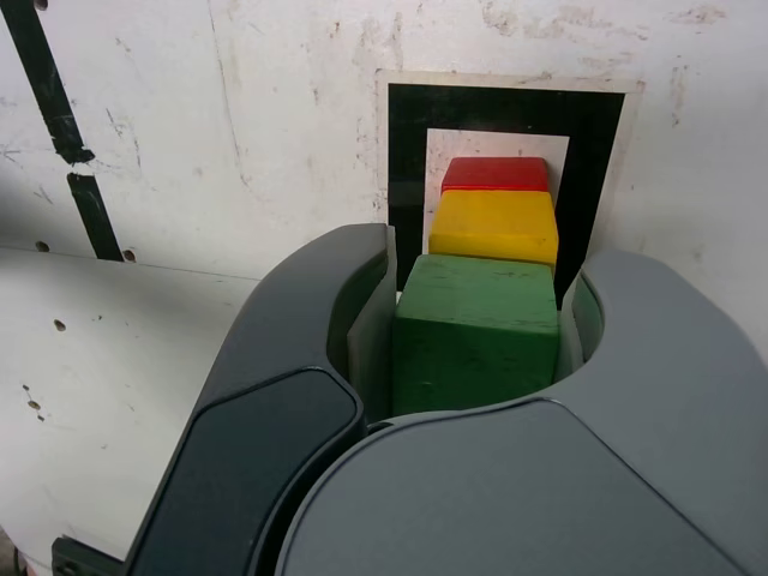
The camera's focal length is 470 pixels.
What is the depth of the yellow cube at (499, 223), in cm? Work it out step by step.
Actual size: about 3.9 cm
Opposite edges: (436, 216), (556, 230)
Size in the image = sqrt((556 - 436)^2 + (230 - 216)^2) = 121 px
Distance from the camera = focal length * actual size / size in the image = 470 * 3.9 / 121 = 15.1 cm
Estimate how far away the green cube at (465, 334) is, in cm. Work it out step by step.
Actual size: about 3.8 cm
Opposite edges: (394, 334), (557, 334)
Size in the image = 557 - 394 = 163 px
Distance from the camera = focal length * actual size / size in the image = 470 * 3.8 / 163 = 11.0 cm
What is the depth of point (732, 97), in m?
0.177
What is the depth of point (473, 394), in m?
0.116
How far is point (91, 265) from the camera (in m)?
0.302
